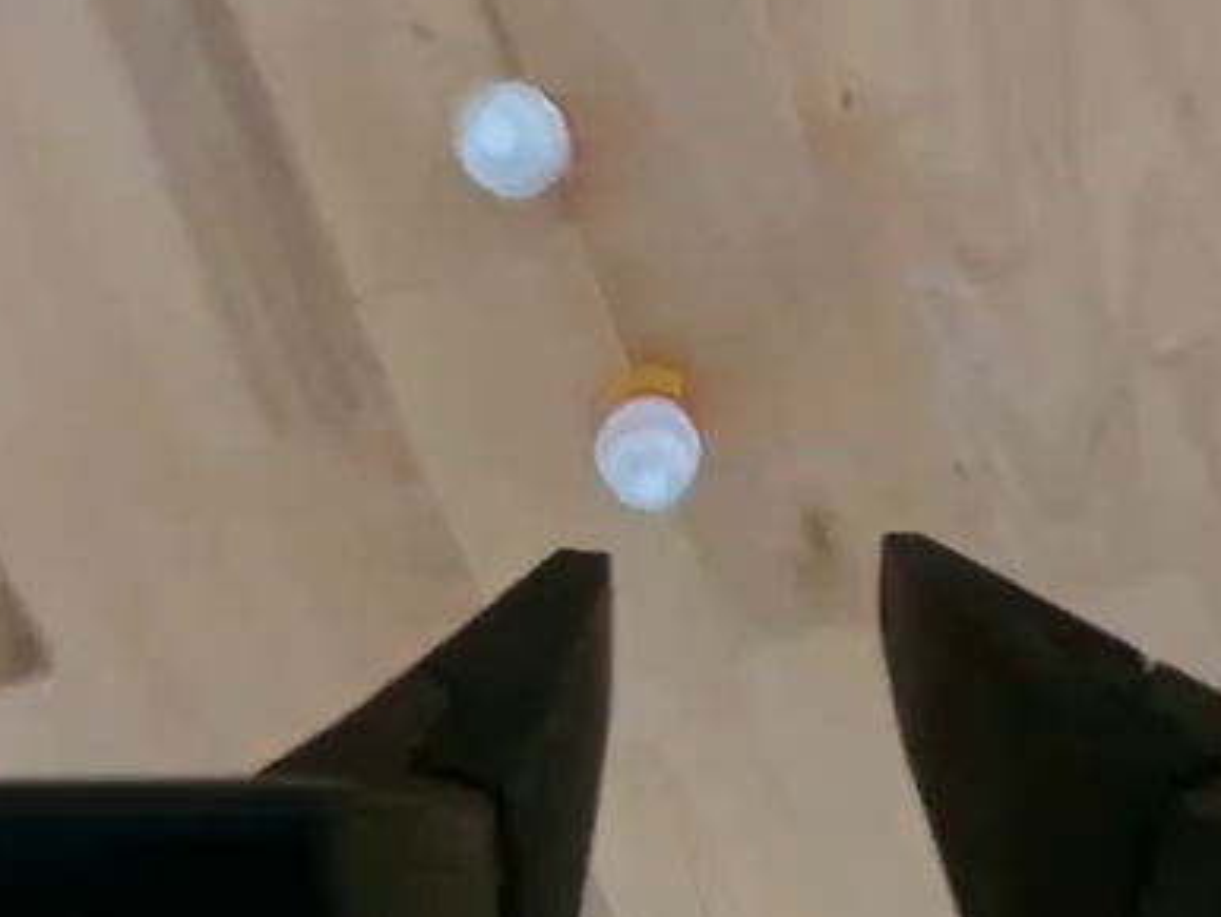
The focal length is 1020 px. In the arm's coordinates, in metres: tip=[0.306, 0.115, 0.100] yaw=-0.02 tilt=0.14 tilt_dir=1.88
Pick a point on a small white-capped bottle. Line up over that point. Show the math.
Small white-capped bottle: at (514, 150)
Spot straight below the gripper: (729, 382)
Error right in the picture ≈ -0.034 m
Error up in the picture ≈ 0.044 m
Picture right, in the arm's axes = (cos(yaw), sin(yaw)) = (cos(-0.02), sin(-0.02)) = (1.000, -0.020)
Picture up, in the arm's axes = (-sin(yaw), cos(yaw)) = (0.020, 1.000)
Move = error right * picture right + error up * picture up = -0.034 * (1.000, -0.020) + 0.044 * (0.020, 1.000) = (-0.033, 0.045) m
Goal = tip + move = (0.306, 0.115) + (-0.033, 0.045) = (0.273, 0.160) m
Length of the move = sqrt((-0.033)^2 + 0.045^2) = 0.056 m
Lined up already (within 0.02 m)? 0.056 >= 0.02, so no
